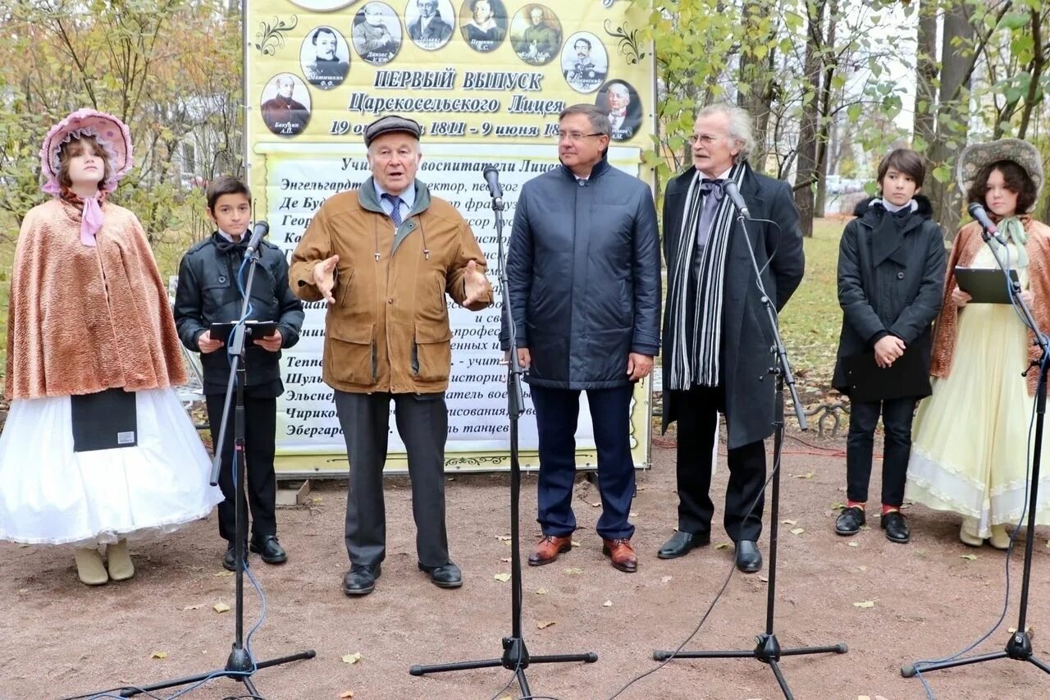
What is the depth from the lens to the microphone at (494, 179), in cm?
351.0
